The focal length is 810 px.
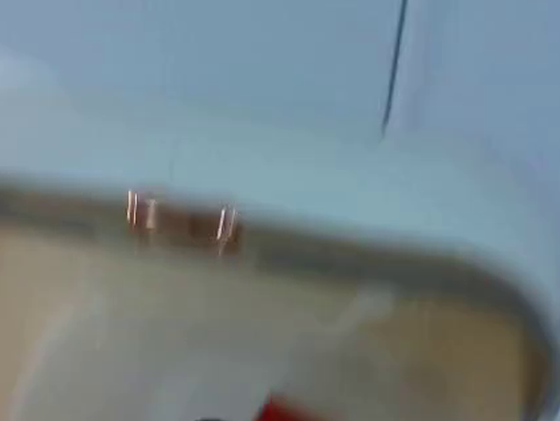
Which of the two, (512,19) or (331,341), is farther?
(331,341)

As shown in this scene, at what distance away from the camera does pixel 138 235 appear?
36.2cm

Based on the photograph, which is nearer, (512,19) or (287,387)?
(512,19)

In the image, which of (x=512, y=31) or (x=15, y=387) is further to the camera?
(x=15, y=387)

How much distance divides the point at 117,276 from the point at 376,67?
240mm

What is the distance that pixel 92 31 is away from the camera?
0.675 metres

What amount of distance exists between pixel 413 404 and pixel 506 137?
189 mm

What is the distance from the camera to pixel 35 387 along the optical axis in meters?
0.553

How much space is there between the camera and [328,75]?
585mm

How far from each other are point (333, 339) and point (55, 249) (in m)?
0.204

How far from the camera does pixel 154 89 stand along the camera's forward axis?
69.0 cm

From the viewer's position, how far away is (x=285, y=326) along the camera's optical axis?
581 mm

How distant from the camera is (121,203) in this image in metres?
0.363

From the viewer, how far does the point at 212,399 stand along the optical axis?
1.794ft

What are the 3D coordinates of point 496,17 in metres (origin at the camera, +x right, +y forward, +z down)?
(0.128, 0.488, -0.113)

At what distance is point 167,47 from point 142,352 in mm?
242

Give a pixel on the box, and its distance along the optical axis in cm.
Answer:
[219, 353], 56.9 cm

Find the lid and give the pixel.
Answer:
[219, 173]

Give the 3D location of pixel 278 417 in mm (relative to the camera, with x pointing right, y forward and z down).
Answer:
(-1, 510, 132)
